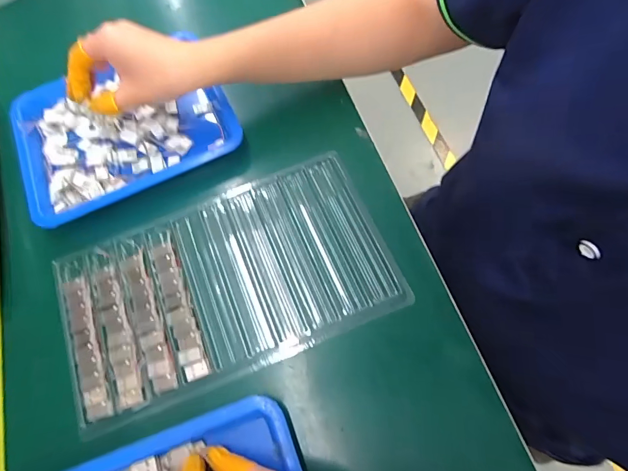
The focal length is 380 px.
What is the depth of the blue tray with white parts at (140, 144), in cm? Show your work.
Edge pixels: (21, 174), (223, 89)
Actual size ≈ 23.0 cm
Size in the image = √((223 − 21)² + (174 − 89)²) = 219 px
Distance = focal length × actual size ÷ size in the image = 380 × 23.0 ÷ 219 = 39.9 cm
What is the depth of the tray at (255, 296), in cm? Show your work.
Edge pixels: (70, 351), (374, 223)
Actual size ≈ 29.7 cm
Size in the image = √((374 − 70)² + (351 − 223)²) = 330 px
Distance = focal length × actual size ÷ size in the image = 380 × 29.7 ÷ 330 = 34.2 cm
